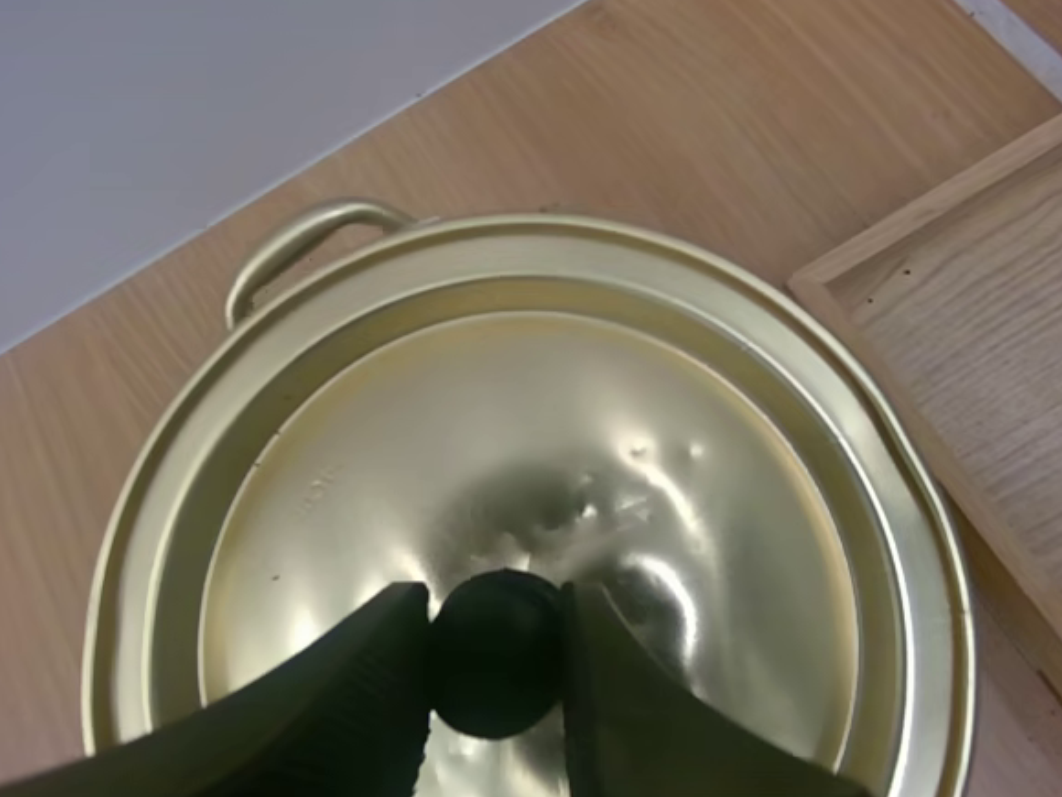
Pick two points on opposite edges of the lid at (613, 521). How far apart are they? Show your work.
Real size ≈ 16.4 cm
Edge pixels: (144, 456), (961, 570)
Size in the image = √((961 − 144)² + (570 − 456)²) = 825 px
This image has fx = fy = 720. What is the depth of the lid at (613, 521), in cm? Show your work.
Distance = focal length × real size / size in the image = 720 × 16.4 / 825 = 14.3 cm
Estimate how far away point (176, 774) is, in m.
0.061
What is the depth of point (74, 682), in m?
0.234
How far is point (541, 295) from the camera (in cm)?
14.7
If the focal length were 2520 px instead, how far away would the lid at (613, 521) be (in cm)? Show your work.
Distance = focal length × real size / size in the image = 2520 × 16.4 / 825 = 50.1 cm
